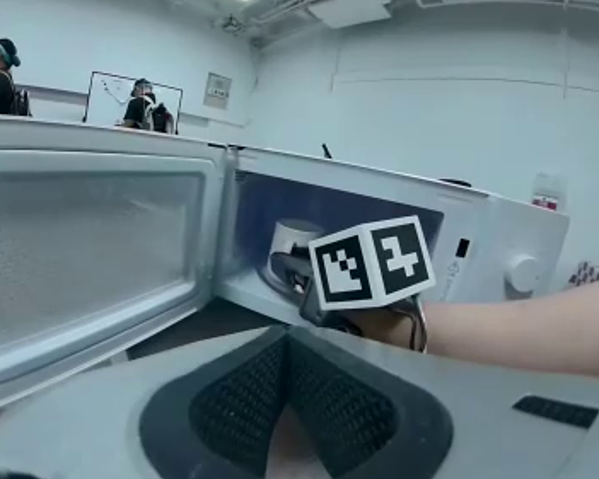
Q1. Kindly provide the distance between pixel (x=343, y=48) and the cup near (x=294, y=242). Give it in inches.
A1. 140.8 inches.

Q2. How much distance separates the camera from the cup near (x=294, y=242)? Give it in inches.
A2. 15.4 inches.

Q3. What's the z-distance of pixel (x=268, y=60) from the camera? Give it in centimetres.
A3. 372.5 centimetres.

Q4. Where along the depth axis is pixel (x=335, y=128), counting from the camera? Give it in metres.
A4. 3.093 metres.

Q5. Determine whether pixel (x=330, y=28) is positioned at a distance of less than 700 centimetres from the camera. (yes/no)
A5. Yes.

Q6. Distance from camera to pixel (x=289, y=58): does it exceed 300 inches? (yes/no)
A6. No.

